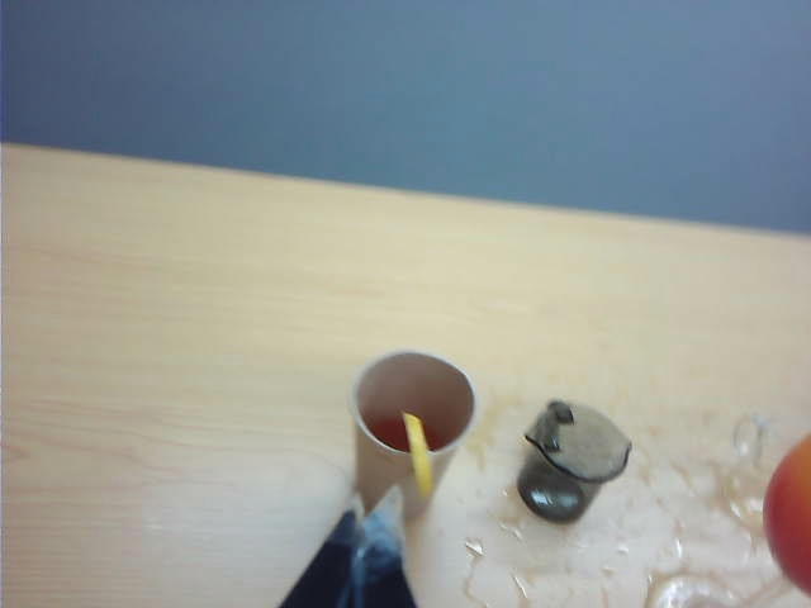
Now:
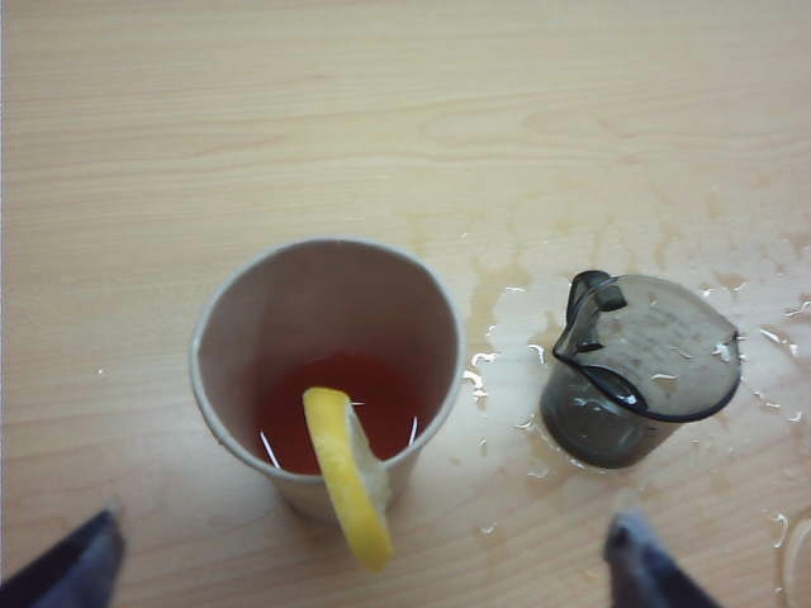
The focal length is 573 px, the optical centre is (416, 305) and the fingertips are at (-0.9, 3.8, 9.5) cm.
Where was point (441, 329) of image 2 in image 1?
[465, 406]
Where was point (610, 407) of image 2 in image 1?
[554, 473]
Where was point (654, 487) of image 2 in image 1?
[580, 539]
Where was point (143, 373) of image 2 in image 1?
[286, 414]
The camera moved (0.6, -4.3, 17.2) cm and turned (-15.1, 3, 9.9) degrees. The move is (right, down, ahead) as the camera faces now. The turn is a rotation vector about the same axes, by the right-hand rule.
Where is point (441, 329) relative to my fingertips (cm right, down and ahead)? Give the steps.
In image 1: (465, 406)
Lens distortion: small
Corrected for the turn = (465, 406) rotated by (15.1, -3, -9.9) degrees = (438, 247)
Disparity in y = 247 − 329 = -82 px
Pixels from centre = 247 − 305 = -58 px
Depth = (focal length × move down − pixels from centre × move ahead) ÷ disparity = (573 × (-4.3) − (-58) × 17.2) ÷ (-82) = (-2463.9 − (-997.6)) ÷ (-82) = -1466.3 ÷ (-82) = 17.9 cm
Right of the camera = (x − centre x) × depth ÷ focal length = (441 − 416) × 17.9 ÷ 573 = 0.8 cm
Down from the camera = (y − centre y) × depth ÷ focal length = (329 − 305) × 17.9 ÷ 573 = 0.7 cm
From the fingertips = (right, down, depth) − fingertips = (0.8, 0.7, 17.9) − (-0.9, 3.8, 9.5) = (1.7, -3.1, 8.4) cm
Is that point where the fingertips would close? no
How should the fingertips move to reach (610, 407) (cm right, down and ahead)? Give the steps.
In image 1: (554, 473)
Lens distortion: small
Corrected for the turn = (554, 473) rotated by (15.1, -3, -9.9) degrees = (531, 295)
Disparity in y = 295 − 407 = -112 px
Pixels from centre = 295 − 305 = -10 px
Depth = (focal length × move down − pixels from centre × move ahead) ÷ disparity = (573 × (-4.3) − (-10) × 17.2) ÷ (-112) = (-2463.9 − (-172)) ÷ (-112) = -2291.9 ÷ (-112) = 20.5 cm
Right of the camera = (x − centre x) × depth ÷ focal length = (610 − 416) × 20.5 ÷ 573 = 6.9 cm
Down from the camera = (y − centre y) × depth ÷ focal length = (407 − 305) × 20.5 ÷ 573 = 3.6 cm
From the fingertips = (right, down, depth) − fingertips = (6.9, 3.6, 20.5) − (-0.9, 3.8, 9.5) = (7.8, -0.2, 11.0) cm
Is that point where the fingertips would close? no
